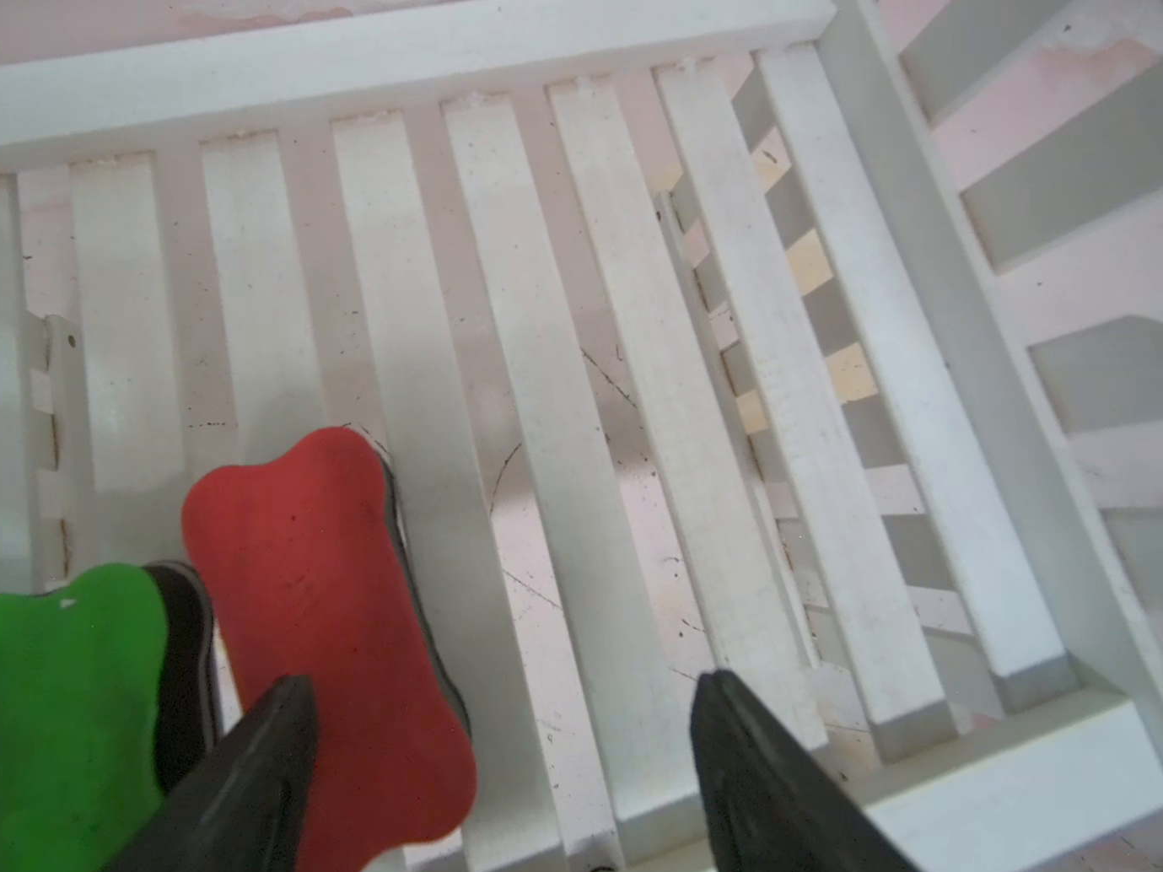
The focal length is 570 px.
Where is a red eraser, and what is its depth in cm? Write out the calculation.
Position in the image: (288, 526)
Edge pixels: (237, 689), (424, 632)
Size in pixels = sqrt((424 - 237)^2 + (689 - 632)^2) = 195 px
True size ≈ 3.3 cm
Distance = focal length * true size / size in pixels = 570 * 3.3 / 195 = 9.6 cm
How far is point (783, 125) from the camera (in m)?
0.161
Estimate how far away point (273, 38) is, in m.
0.139
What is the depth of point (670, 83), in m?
0.160
